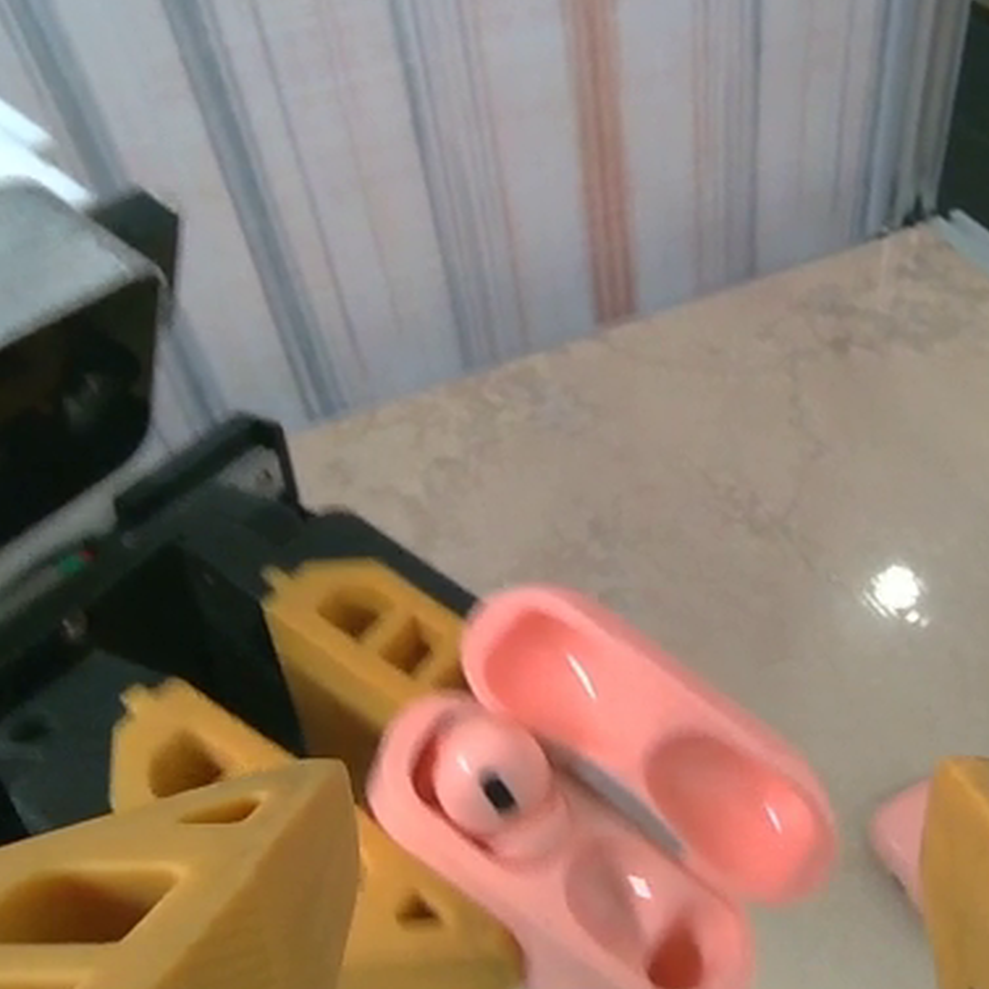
Estimate the gripper-frame move that brings the fingertips to the open case at (x=615, y=861). Answer: It's 0.1 inches to the left, 1.8 inches down and 1.3 inches forward.
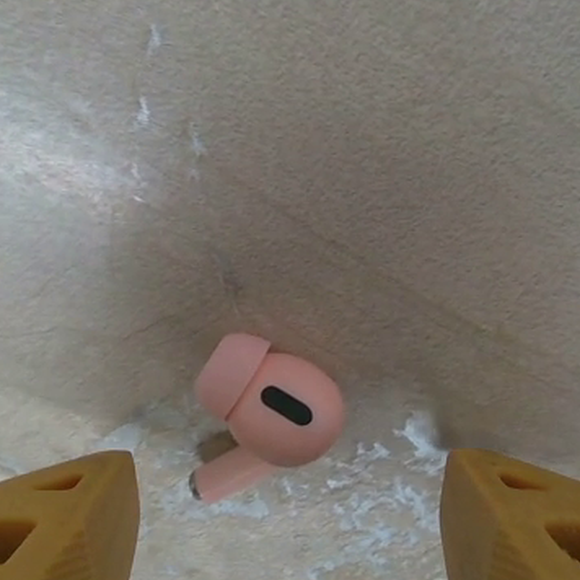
Estimate the gripper-frame move that brings the fingertips to the loose earbud at (x=271, y=413). Answer: It's 0.1 inches to the left, 0.5 inches up and 0.0 inches forward.
